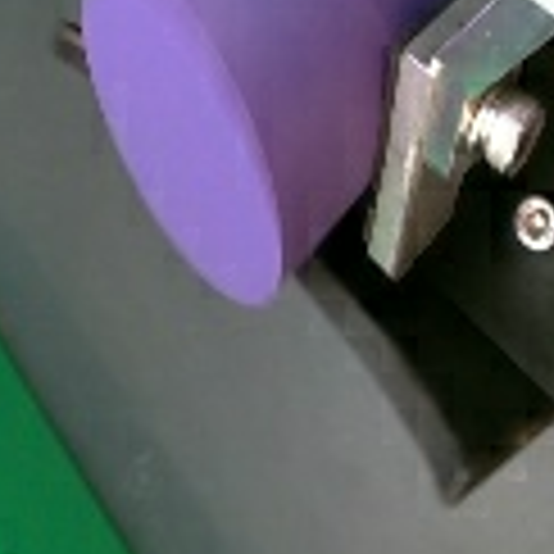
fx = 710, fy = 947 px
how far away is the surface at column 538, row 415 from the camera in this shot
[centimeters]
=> Approximately 15.8 cm.
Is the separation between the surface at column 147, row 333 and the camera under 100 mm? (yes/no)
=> no
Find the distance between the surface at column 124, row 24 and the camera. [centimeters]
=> Maybe 12.5 cm.
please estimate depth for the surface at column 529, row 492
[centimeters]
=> About 18.4 cm.
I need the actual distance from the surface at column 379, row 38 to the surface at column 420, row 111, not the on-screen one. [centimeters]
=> Best guess: 1.6 cm.
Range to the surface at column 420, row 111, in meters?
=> I'd estimate 0.110 m.
